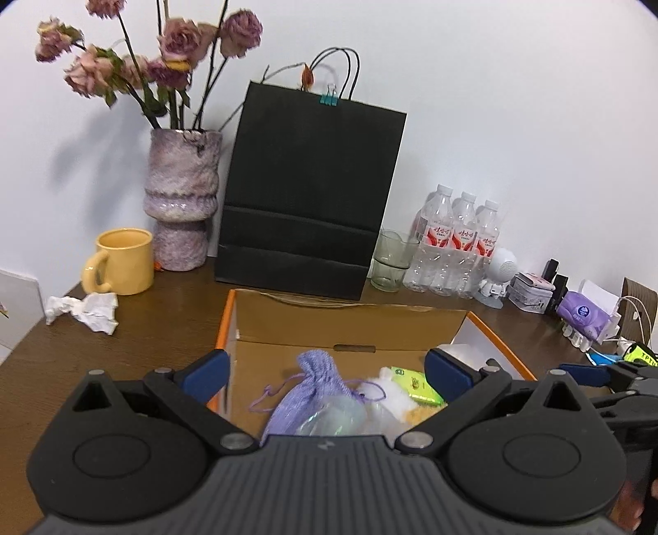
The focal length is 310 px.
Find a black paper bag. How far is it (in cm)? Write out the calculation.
Location: (311, 170)
Edge pixels: (228, 179), (383, 210)
Size in the image = √((383 - 228)² + (210 - 179)²) = 158 px
Actual size ≈ 25.2 cm
Depth = focal length × actual size / size in the image = 310 × 25.2 / 158 = 49.4 cm
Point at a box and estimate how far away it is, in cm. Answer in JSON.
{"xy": [263, 329], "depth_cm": 36.8}
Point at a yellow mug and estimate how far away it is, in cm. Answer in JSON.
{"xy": [122, 262], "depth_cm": 36.8}
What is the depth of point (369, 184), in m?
0.467
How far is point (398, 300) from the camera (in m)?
0.589
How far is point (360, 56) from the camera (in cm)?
47.4
